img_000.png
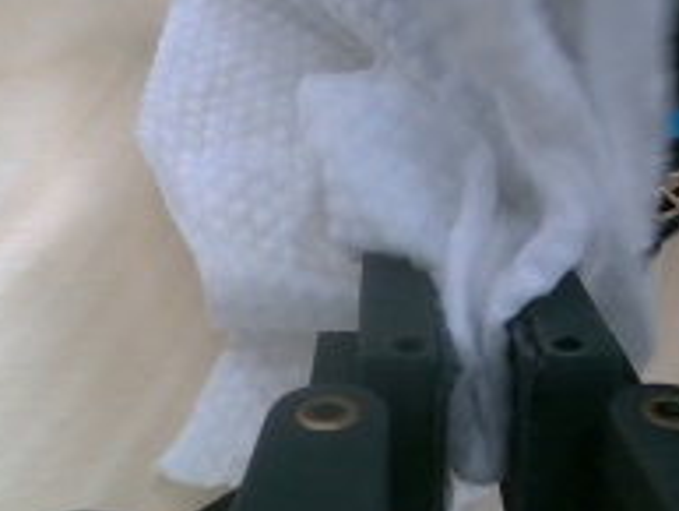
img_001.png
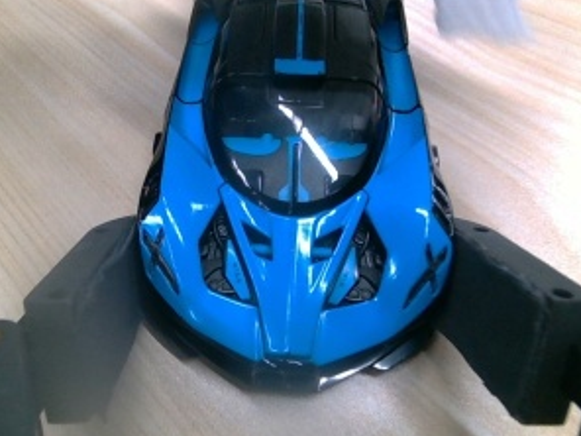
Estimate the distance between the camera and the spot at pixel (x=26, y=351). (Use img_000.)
Looks like 11.7 cm.
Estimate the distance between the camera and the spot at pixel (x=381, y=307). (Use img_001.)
Roughly 7.6 cm from the viewpoint.
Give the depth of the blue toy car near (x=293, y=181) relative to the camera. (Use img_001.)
Looks like 8.2 cm.
